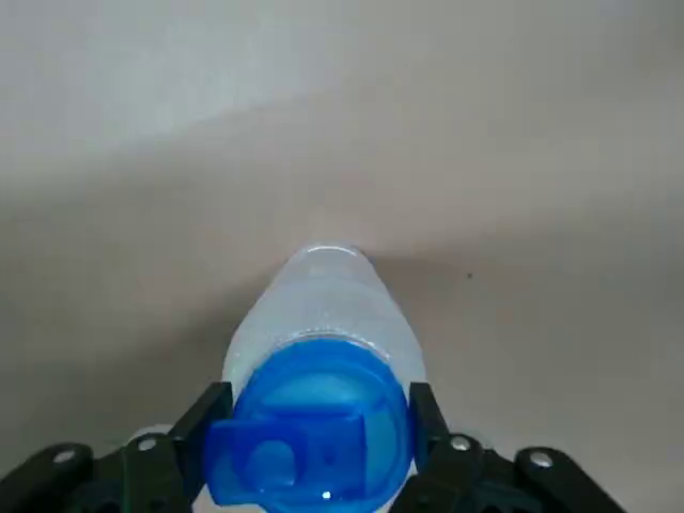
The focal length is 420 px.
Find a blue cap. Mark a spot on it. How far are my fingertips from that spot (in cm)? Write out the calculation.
Where the fingertips would meet: pixel (321, 397), depth: about 15.6 cm
Blue cap: pixel (314, 438), depth: about 12.5 cm
Ahead = object depth - fingertip depth = 12.5 - 15.6 = -3.1 cm
Right of the fingertips: about -0.1 cm
Down from the fingertips: about 0.3 cm
Distance = sqrt(ahead^2 + right^2 + down^2) = sqrt((-3.1)^2 + (-0.1)^2 + 0.3^2) = 3.1 cm
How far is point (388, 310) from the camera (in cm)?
18.2
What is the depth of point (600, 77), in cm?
32.9
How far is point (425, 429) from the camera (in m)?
0.11
